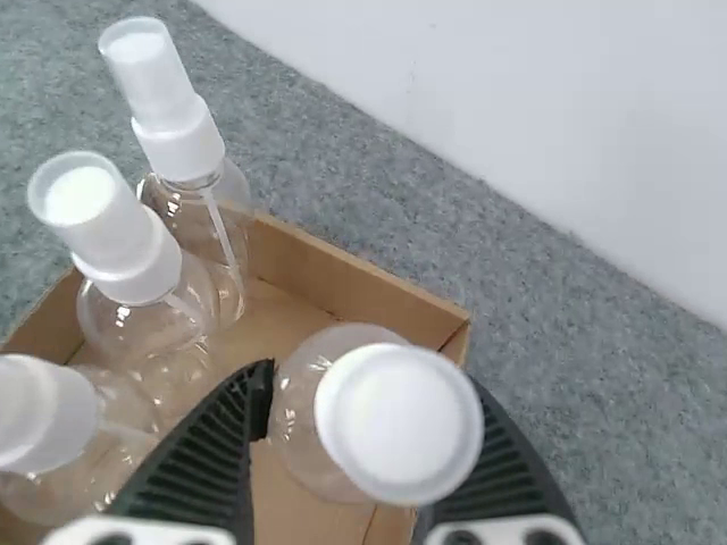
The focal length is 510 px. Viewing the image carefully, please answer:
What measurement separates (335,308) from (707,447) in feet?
0.86

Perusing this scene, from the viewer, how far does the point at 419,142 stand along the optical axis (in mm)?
425

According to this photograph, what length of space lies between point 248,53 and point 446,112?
172 mm

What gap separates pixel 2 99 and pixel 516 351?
37.7 cm

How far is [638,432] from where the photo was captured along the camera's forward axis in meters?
0.33

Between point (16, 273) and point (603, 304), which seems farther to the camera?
point (603, 304)

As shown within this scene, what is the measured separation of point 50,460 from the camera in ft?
0.41

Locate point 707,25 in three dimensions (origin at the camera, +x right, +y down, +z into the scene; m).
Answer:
(0.179, -0.134, 0.274)

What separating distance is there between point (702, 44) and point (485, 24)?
0.416ft

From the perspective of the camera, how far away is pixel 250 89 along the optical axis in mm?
405

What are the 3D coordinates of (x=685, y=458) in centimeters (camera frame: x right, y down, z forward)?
(19.9, 11.7, 32.7)

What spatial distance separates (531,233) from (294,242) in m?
0.21

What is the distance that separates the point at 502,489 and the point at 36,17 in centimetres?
47.0

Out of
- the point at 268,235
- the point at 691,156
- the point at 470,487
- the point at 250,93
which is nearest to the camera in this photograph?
the point at 470,487

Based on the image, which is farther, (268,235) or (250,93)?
(250,93)

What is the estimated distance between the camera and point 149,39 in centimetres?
15.6

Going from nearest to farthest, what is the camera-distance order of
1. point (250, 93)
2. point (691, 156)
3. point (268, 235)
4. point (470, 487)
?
point (470, 487)
point (268, 235)
point (691, 156)
point (250, 93)

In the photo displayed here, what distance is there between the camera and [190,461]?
3.55 inches

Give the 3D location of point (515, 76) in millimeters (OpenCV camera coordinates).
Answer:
(96, -134, 350)

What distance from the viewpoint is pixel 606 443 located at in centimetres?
31.7

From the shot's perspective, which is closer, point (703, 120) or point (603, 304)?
point (703, 120)

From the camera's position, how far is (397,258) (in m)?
0.35

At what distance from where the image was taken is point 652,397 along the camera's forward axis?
0.34 m
